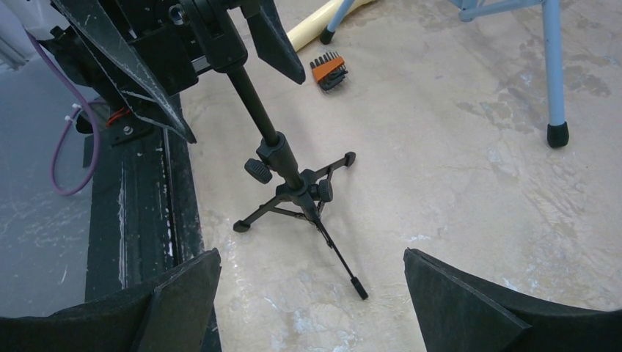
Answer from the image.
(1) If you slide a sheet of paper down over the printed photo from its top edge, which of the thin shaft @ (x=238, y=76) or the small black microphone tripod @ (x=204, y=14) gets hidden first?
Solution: The small black microphone tripod
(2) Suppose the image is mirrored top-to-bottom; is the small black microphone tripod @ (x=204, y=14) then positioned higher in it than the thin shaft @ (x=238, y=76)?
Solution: No
